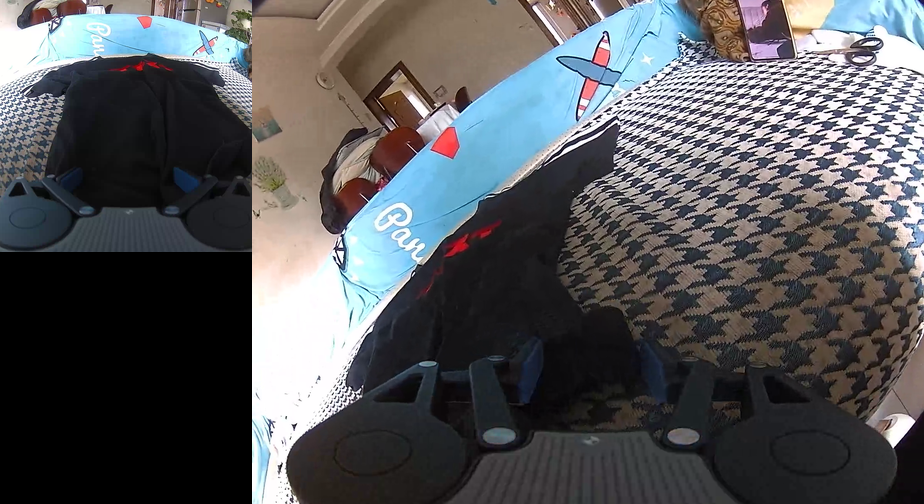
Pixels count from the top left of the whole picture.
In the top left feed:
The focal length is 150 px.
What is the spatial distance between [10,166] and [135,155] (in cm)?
17.8

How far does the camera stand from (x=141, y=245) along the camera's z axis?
1.48 inches

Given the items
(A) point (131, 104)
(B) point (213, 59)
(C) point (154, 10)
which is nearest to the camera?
(A) point (131, 104)

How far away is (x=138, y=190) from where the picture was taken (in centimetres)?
13.5

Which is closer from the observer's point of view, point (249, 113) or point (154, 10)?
point (249, 113)

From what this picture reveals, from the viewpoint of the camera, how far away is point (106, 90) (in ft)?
0.822

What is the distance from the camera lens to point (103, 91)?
246mm

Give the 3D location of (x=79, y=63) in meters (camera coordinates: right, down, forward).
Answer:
(-0.125, -0.170, 0.352)

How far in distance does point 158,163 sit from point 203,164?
0.201ft

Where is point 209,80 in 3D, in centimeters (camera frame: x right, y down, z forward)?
(23.8, -13.6, 35.3)

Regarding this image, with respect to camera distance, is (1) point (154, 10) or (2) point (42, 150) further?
(1) point (154, 10)

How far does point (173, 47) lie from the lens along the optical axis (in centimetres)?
49.2

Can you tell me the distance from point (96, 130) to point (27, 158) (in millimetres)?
105

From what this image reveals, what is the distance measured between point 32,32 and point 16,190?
1.740 ft

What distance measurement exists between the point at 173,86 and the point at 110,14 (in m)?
0.378

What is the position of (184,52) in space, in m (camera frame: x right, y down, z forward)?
(0.241, -0.309, 0.509)

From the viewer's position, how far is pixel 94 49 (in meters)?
0.437

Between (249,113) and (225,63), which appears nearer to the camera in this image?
(249,113)

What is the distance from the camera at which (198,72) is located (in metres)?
0.366

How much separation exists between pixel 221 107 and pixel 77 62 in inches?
15.69

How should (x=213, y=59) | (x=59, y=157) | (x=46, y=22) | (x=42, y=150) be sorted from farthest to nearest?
(x=213, y=59)
(x=46, y=22)
(x=42, y=150)
(x=59, y=157)

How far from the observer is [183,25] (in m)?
0.461

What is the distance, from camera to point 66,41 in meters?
0.398
